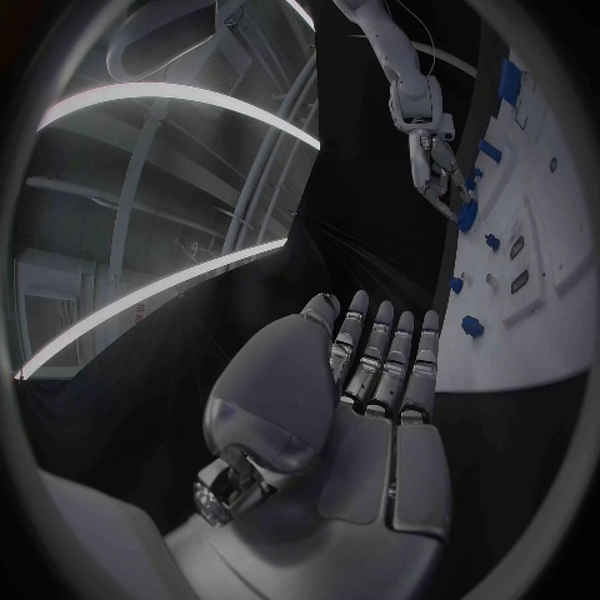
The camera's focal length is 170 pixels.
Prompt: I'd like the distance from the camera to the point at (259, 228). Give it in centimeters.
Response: 290.8

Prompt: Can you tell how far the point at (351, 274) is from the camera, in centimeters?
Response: 118.9

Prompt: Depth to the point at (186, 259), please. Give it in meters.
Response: 2.110

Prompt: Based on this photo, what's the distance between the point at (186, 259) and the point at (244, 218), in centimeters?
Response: 98.1

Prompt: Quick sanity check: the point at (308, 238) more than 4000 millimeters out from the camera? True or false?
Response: False

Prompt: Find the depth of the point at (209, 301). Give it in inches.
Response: 33.6

